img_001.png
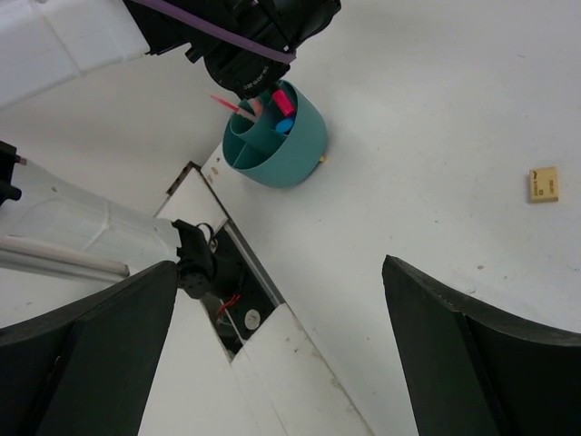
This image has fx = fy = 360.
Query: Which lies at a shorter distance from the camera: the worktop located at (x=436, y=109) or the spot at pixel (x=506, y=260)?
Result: spot at pixel (x=506, y=260)
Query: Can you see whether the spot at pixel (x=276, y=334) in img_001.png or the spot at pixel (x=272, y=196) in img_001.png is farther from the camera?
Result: spot at pixel (x=272, y=196) in img_001.png
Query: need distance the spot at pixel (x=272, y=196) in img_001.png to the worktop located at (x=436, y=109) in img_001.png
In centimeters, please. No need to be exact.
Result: 28
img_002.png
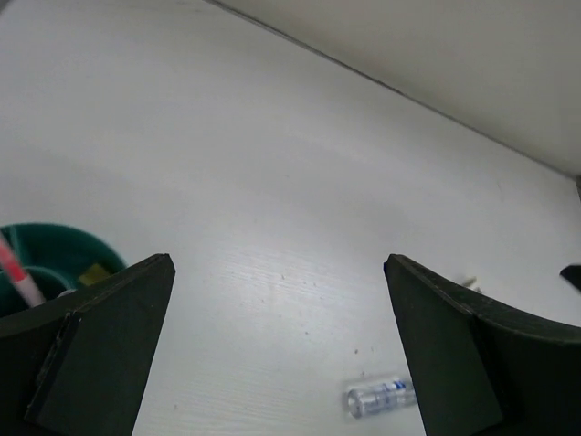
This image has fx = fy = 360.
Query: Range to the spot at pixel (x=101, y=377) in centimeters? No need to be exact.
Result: 9
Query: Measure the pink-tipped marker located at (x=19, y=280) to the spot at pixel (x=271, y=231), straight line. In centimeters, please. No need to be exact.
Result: 28
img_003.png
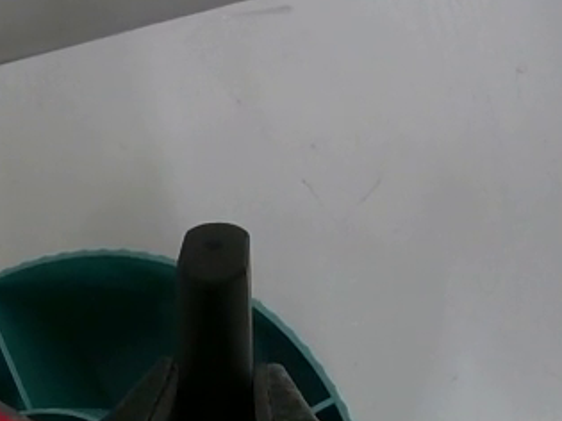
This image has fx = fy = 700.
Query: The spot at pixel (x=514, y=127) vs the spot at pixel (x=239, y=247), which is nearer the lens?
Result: spot at pixel (x=239, y=247)
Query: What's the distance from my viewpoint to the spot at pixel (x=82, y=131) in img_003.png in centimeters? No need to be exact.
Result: 31
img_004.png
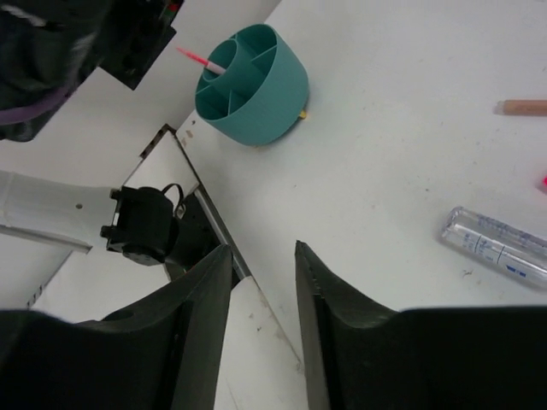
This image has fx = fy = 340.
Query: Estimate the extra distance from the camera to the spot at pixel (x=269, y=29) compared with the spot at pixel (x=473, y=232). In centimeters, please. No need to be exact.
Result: 15
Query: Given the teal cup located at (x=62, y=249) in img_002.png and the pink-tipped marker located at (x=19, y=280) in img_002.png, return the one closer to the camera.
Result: pink-tipped marker
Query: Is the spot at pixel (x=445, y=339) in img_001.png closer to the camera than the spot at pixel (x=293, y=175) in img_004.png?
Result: Yes
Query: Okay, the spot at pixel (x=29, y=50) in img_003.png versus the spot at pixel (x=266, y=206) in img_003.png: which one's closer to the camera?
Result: spot at pixel (x=266, y=206) in img_003.png
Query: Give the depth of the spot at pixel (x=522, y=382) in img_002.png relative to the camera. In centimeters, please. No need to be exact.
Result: 6
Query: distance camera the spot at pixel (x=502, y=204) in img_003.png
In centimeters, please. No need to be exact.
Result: 28
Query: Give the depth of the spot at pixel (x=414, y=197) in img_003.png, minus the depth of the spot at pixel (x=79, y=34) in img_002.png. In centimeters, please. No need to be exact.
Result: -19
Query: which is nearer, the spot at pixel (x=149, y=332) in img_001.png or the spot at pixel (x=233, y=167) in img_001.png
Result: spot at pixel (x=149, y=332) in img_001.png
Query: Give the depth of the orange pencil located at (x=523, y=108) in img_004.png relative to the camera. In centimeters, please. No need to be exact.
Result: 30
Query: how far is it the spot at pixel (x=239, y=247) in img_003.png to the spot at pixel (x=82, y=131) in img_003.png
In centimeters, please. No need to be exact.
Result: 22
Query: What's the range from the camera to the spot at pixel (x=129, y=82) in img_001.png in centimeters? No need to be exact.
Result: 63
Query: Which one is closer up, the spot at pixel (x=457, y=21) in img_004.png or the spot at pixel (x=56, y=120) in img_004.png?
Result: spot at pixel (x=457, y=21) in img_004.png
